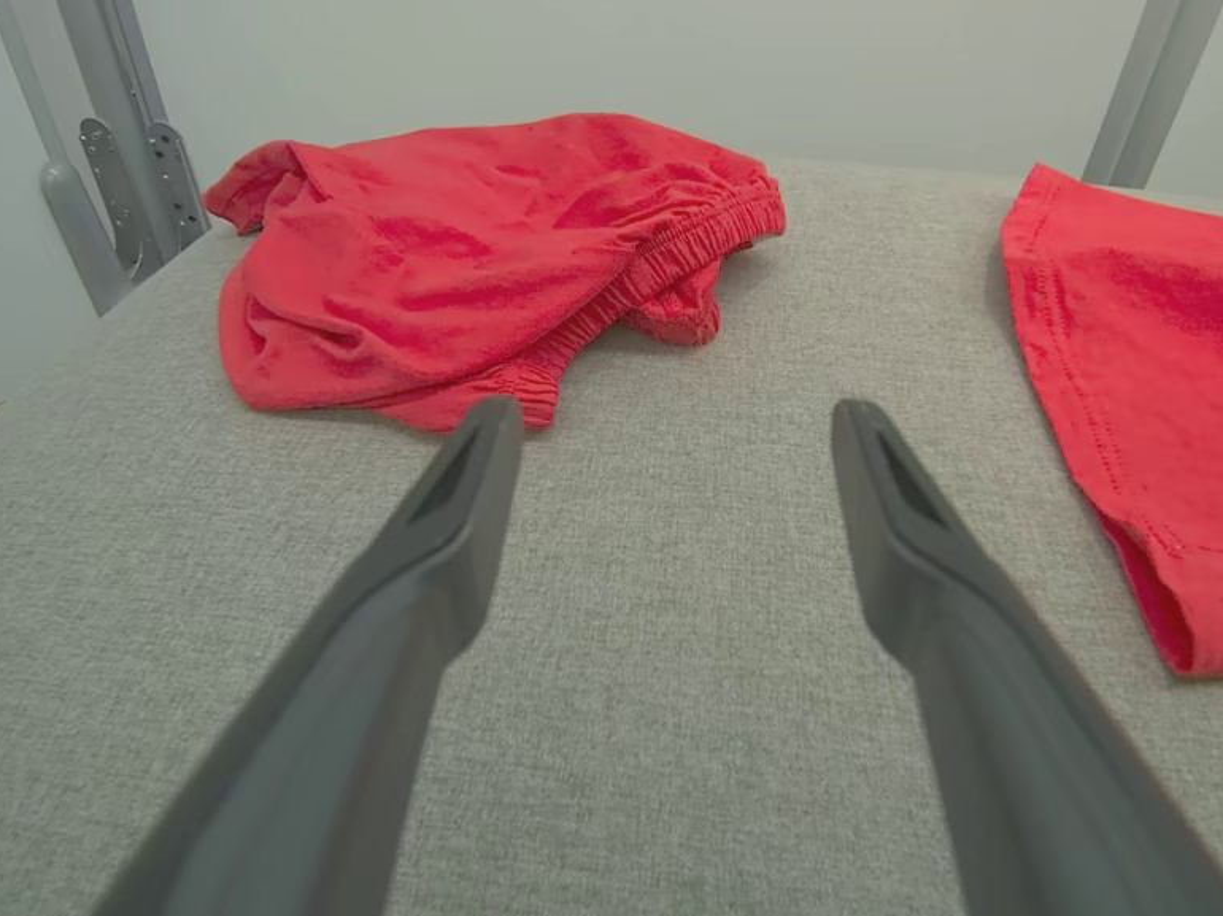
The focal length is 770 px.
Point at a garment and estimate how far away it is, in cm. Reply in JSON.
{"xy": [429, 218], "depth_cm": 30.4}
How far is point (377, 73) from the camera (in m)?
0.78
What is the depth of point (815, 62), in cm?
73.9
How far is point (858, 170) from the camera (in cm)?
46.3
